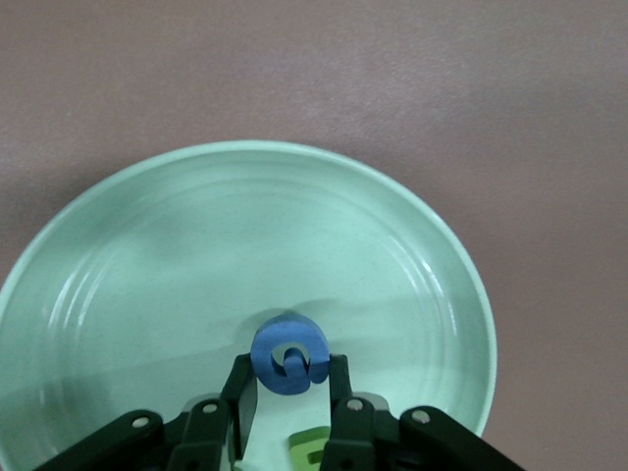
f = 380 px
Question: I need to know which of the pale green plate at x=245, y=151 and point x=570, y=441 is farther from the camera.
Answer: point x=570, y=441

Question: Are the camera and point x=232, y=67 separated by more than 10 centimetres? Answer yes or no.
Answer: yes

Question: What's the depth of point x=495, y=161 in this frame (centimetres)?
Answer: 16.4 centimetres

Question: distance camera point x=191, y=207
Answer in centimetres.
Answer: 14.7 centimetres

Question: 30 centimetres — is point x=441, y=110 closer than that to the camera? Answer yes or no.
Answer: yes

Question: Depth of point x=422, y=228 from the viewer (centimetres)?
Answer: 14.6 centimetres

